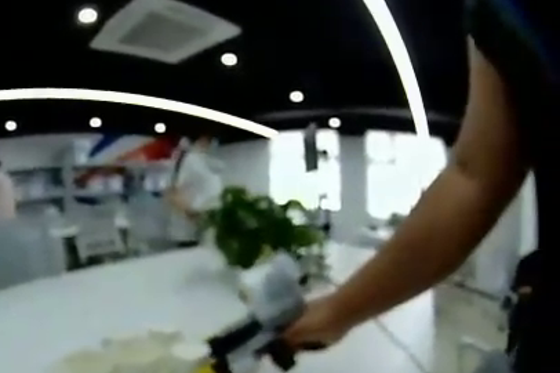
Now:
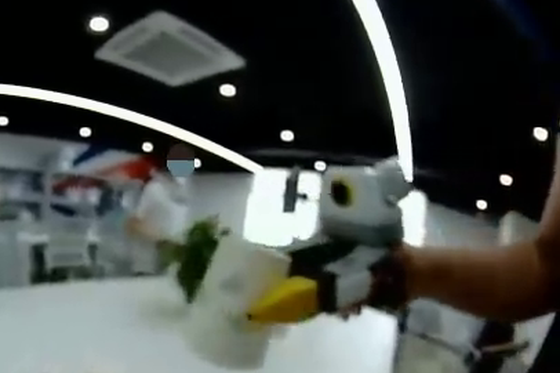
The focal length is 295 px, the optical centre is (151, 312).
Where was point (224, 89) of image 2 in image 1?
[225, 58]
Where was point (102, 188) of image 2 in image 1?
[123, 174]
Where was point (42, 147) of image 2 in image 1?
[55, 144]
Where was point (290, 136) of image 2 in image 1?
[299, 96]
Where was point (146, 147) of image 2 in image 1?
[159, 128]
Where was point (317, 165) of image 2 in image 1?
[332, 121]
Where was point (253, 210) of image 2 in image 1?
[275, 175]
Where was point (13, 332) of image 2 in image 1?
[62, 314]
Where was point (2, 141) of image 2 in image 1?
[14, 145]
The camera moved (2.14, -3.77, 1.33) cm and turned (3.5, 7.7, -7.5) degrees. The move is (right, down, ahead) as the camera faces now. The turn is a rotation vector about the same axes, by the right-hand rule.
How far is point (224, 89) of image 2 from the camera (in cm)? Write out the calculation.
In image 1: (225, 58)
Lens distortion: too large to triangulate
Estimated depth ≈ 226.0 cm
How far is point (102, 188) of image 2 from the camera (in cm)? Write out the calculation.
In image 1: (123, 174)
Lens distortion: too large to triangulate
Estimated depth ≈ 531.1 cm
